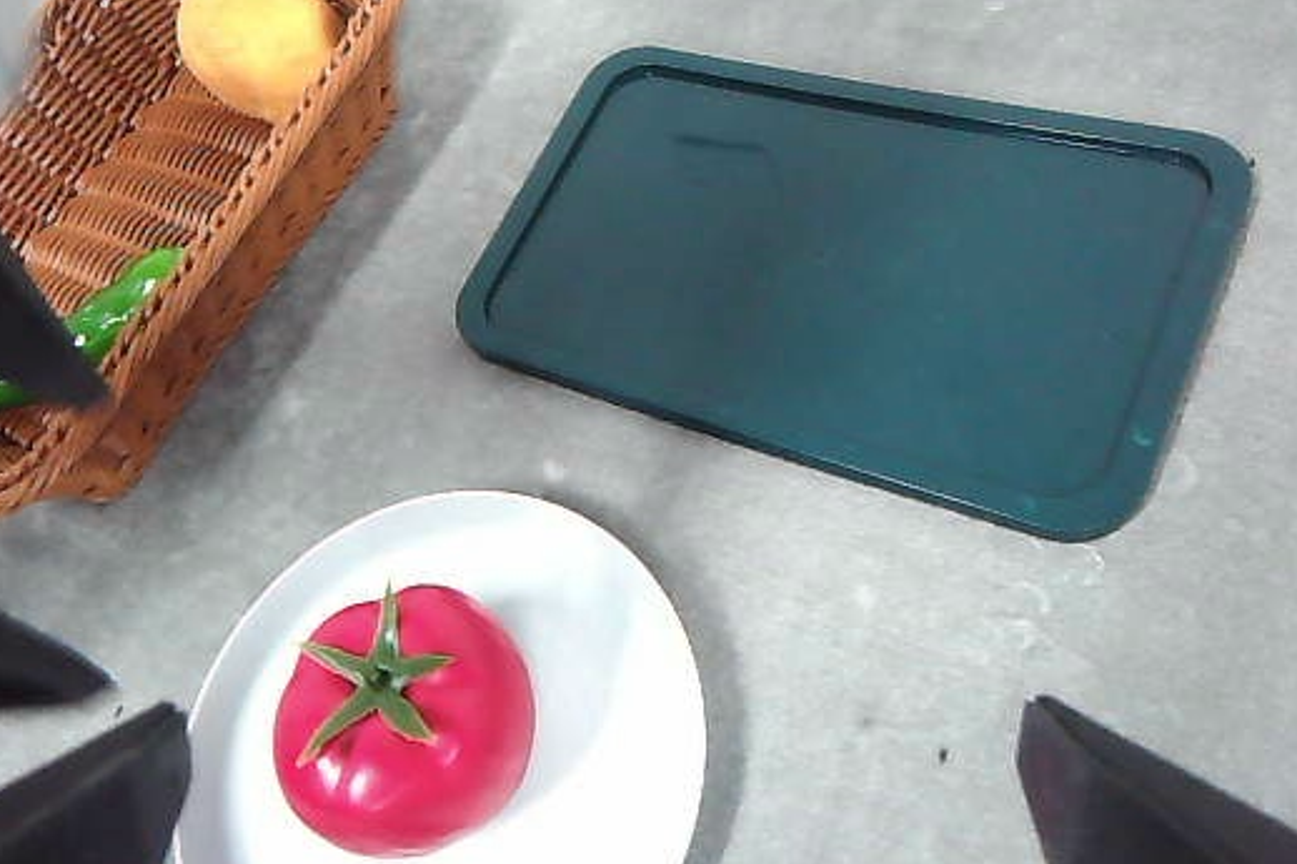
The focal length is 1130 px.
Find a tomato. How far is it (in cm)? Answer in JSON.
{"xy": [401, 732], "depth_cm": 32.1}
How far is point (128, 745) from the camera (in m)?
0.111
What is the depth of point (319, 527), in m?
0.443
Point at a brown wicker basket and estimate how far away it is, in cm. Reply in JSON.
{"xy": [113, 161], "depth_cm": 56.6}
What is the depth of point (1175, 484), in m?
0.358
